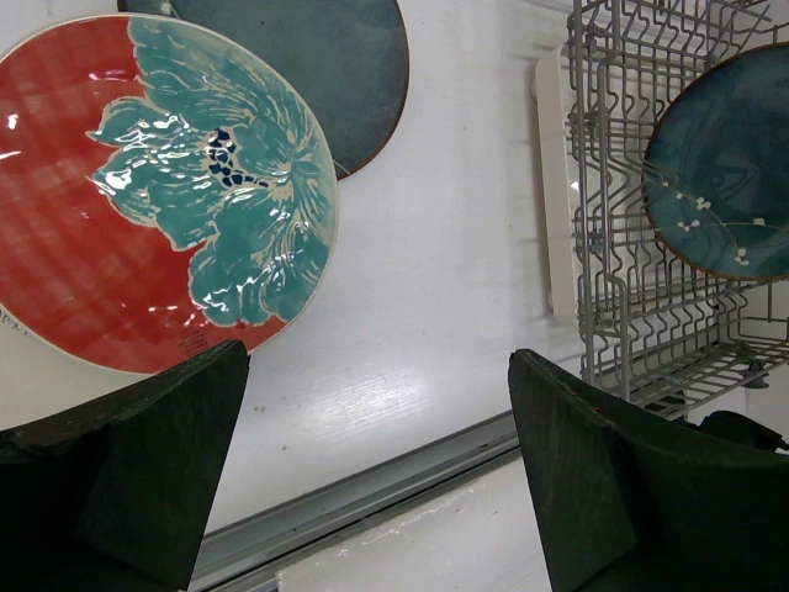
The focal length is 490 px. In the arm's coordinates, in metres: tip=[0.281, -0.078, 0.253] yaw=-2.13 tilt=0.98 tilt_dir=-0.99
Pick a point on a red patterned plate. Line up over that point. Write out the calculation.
Red patterned plate: pixel (148, 197)
Spot straight below the gripper: (221, 316)
Offset right in the picture ≈ -0.046 m
Offset up in the picture ≈ 0.075 m
Picture right, in the arm's axes = (cos(yaw), sin(yaw)) = (cos(-2.13), sin(-2.13)) = (-0.531, -0.848)
Picture up, in the arm's axes = (-sin(yaw), cos(yaw)) = (0.848, -0.531)
Move = offset right * picture right + offset up * picture up = -0.046 * (-0.531, -0.848) + 0.075 * (0.848, -0.531) = (0.088, -0.001) m
Target = tip + move = (0.281, -0.078) + (0.088, -0.001) = (0.369, -0.079) m
Length of the move = sqrt(0.088^2 + (-0.001)^2) = 0.088 m
Lined up already (within 0.02 m)? 0.088 >= 0.02, so no
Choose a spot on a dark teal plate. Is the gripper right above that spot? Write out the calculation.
Dark teal plate: pixel (321, 62)
Spot straight below the gripper: (221, 316)
Offset right in the picture ≈ 0.078 m
Offset up in the picture ≈ 0.198 m
Picture right, in the arm's axes = (cos(yaw), sin(yaw)) = (cos(-2.13), sin(-2.13)) = (-0.531, -0.848)
Picture up, in the arm's axes = (-sin(yaw), cos(yaw)) = (0.848, -0.531)
Move = offset right * picture right + offset up * picture up = 0.078 * (-0.531, -0.848) + 0.198 * (0.848, -0.531) = (0.126, -0.171) m
Target = tip + move = (0.281, -0.078) + (0.126, -0.171) = (0.407, -0.249) m
Length of the move = sqrt(0.126^2 + (-0.171)^2) = 0.212 m
Lined up (within 0.02 m)? 0.212 >= 0.02, so no
